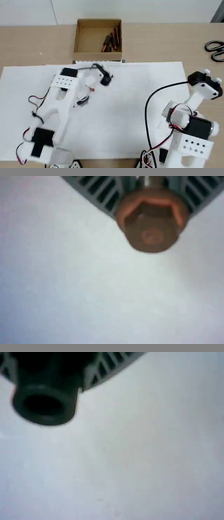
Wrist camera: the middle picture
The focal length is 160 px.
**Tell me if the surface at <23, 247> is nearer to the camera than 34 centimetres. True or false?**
true

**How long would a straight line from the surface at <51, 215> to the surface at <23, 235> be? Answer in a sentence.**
Between the surface at <51, 215> and the surface at <23, 235>, the distance is 3.3 centimetres.

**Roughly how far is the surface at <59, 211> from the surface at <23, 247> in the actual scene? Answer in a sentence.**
The distance from the surface at <59, 211> to the surface at <23, 247> is 5.0 centimetres.

